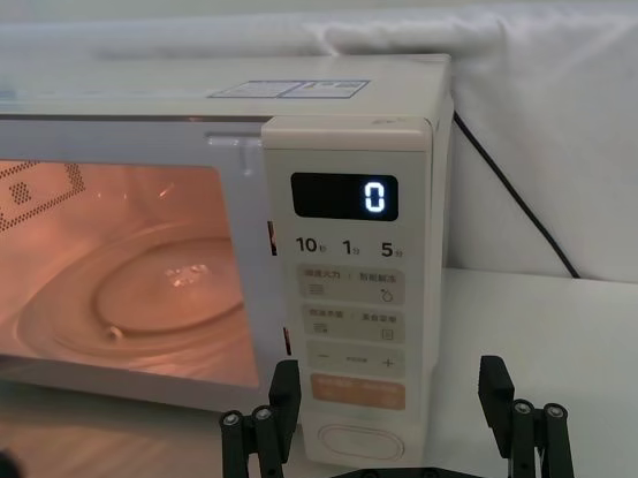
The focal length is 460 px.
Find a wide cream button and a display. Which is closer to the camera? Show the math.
Wide cream button: pixel (359, 441), depth: about 29.9 cm
Display: pixel (343, 195), depth: about 22.0 cm
Comparison: 22.0 < 29.9
Closer: display
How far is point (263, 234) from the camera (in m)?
0.240
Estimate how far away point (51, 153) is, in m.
0.243
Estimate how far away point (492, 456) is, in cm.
33.6
